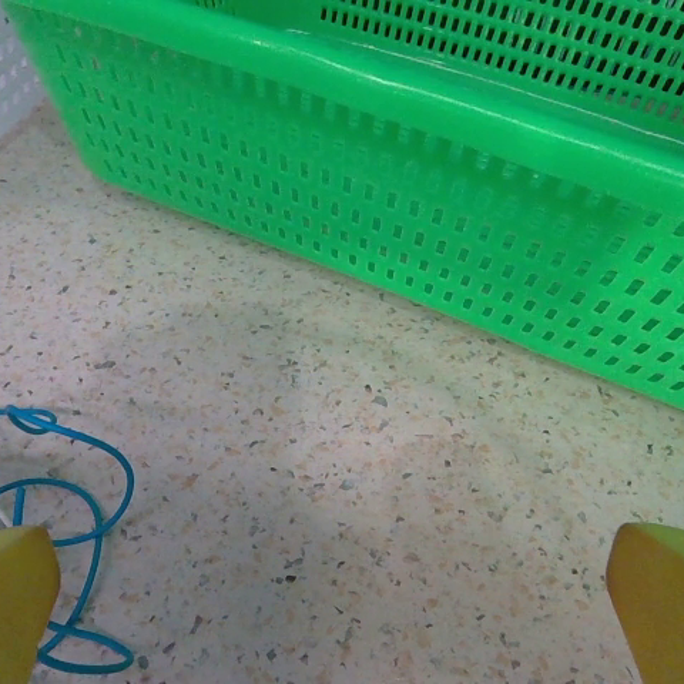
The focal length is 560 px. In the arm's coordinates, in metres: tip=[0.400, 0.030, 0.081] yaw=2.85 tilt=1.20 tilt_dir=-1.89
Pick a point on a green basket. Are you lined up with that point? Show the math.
Green basket: pixel (546, 170)
Going straight down, the gripper lands at: (313, 661)
Gap right in the picture ≈ 0.047 m
Gap up in the picture ≈ 0.075 m
Picture right, in the arm's axes = (cos(yaw), sin(yaw)) = (cos(2.85), sin(2.85)) = (-0.958, 0.287)
Picture up, in the arm's axes = (-sin(yaw), cos(yaw)) = (-0.287, -0.958)
Move = gap right × picture right + gap up × picture up = 0.047 × (-0.958, 0.287) + 0.075 × (-0.287, -0.958) = (-0.067, -0.058) m
Target = tip + move = (0.400, 0.030) + (-0.067, -0.058) = (0.333, -0.028) m
Distance to move = √((-0.067)² + (-0.058)²) = 0.089 m
Lined up (within 0.02 m)? 0.089 ≥ 0.02, so no
